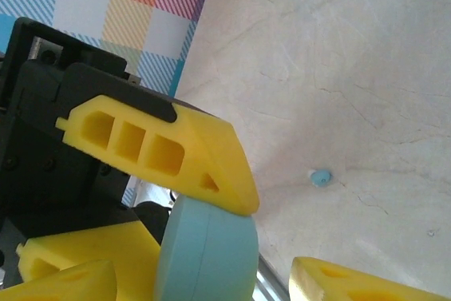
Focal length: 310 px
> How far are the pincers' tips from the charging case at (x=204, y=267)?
~1.4cm
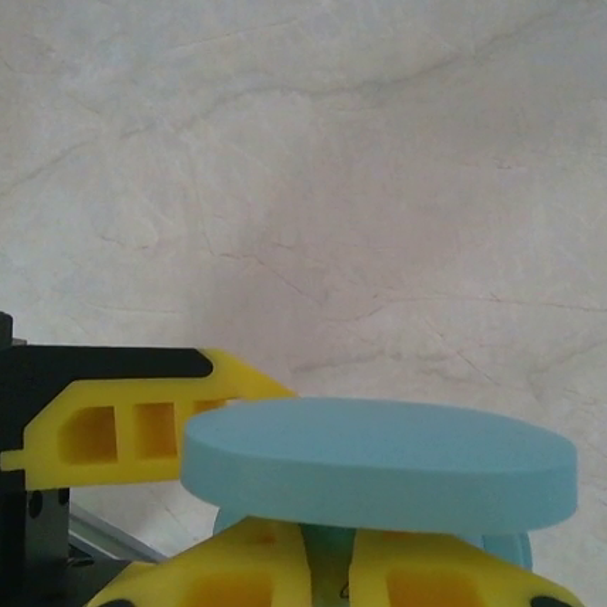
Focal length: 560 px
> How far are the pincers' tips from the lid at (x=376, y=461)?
~3.1cm
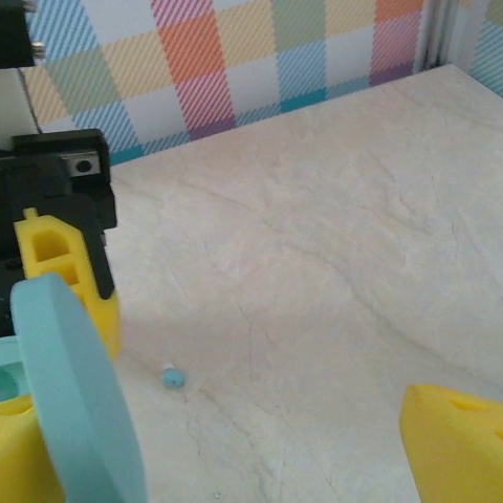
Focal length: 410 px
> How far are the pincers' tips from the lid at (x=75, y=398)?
~3.7cm
